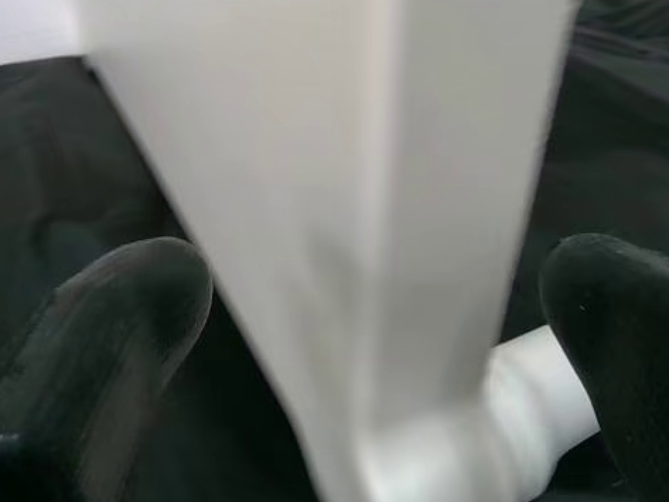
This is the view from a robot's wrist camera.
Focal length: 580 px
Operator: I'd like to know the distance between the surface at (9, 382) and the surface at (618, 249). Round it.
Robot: ~8 centimetres
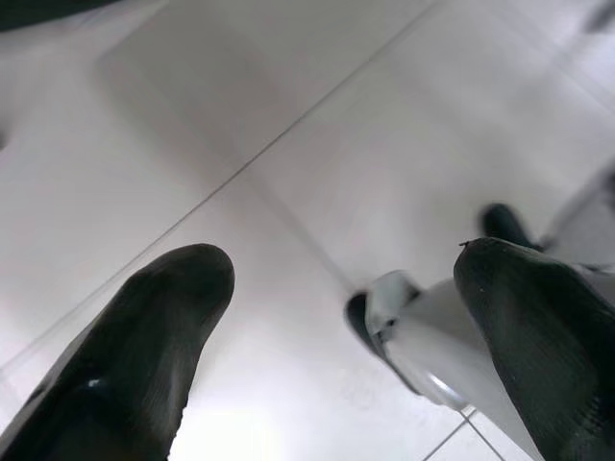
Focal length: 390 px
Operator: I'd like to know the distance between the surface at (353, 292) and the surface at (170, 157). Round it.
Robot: ~45 centimetres
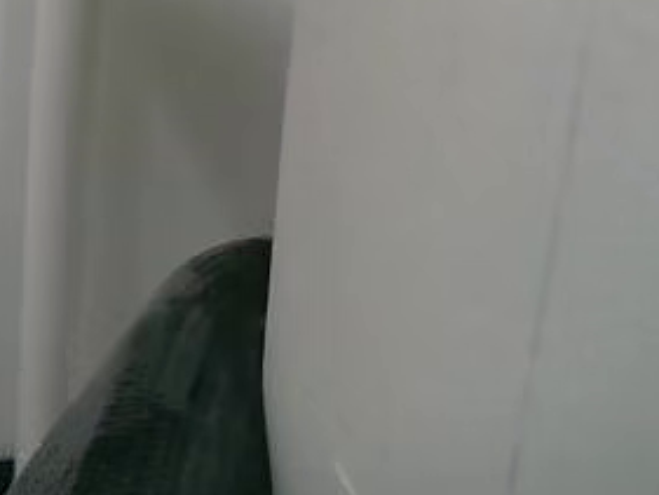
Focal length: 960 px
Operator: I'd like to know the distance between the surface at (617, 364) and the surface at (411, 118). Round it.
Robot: ~2 centimetres
